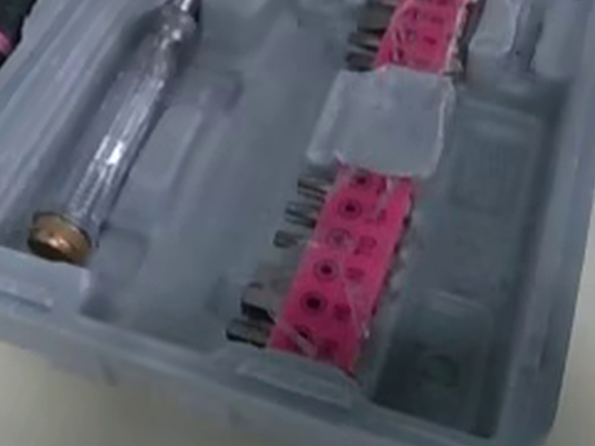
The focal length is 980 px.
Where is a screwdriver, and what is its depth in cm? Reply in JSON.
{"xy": [65, 234], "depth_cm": 20.0}
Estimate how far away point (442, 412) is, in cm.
17.6
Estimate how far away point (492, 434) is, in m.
0.17
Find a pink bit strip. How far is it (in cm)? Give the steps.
Location: (348, 261)
Edge pixels: (305, 250), (388, 281)
Span in pixels = √((388 − 305)² + (281 − 250)²) = 89 px
True span ≈ 1.7 cm
Depth = focal length × true span ÷ span in pixels = 980 × 1.7 ÷ 89 = 18.7 cm
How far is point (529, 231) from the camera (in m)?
0.20
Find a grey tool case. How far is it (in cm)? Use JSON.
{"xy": [447, 402], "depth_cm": 17.7}
